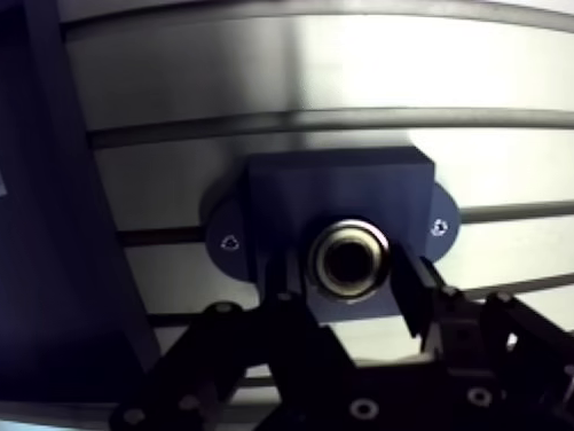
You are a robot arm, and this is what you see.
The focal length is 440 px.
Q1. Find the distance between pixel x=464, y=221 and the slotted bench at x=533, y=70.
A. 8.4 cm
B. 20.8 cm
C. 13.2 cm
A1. A

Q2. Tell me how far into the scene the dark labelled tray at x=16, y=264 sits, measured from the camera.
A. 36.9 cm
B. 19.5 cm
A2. B

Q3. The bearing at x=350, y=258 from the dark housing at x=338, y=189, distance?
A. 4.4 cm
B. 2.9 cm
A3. B

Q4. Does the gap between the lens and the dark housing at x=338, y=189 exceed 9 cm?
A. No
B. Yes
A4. B

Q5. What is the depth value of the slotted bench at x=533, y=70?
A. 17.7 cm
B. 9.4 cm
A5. A

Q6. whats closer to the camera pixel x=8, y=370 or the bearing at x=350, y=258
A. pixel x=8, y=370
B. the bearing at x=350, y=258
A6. B

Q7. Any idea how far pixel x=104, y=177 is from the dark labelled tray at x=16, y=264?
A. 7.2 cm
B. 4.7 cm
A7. A

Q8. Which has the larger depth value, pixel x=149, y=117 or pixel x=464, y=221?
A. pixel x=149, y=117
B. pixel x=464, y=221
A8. B

